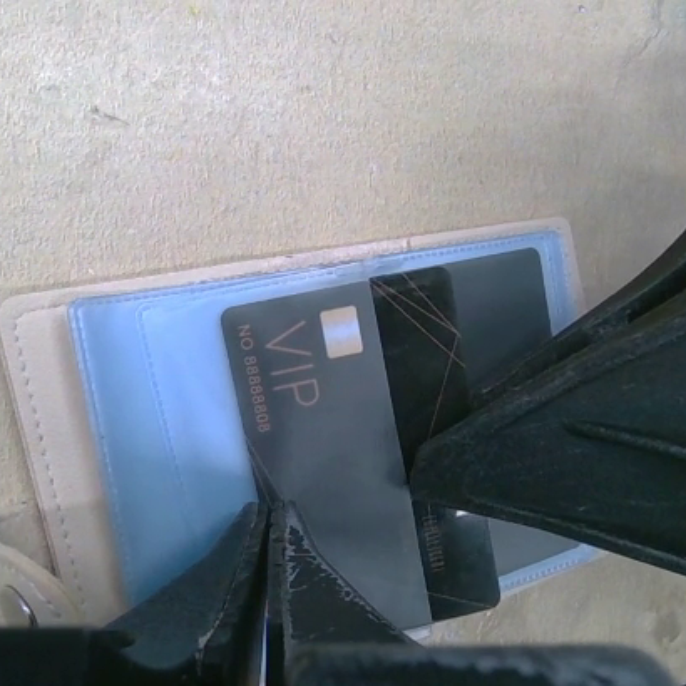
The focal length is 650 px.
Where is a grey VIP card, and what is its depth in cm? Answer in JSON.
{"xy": [305, 352], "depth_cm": 15.5}
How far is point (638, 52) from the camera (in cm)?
20.6
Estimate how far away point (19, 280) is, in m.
0.134
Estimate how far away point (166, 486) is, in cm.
14.5
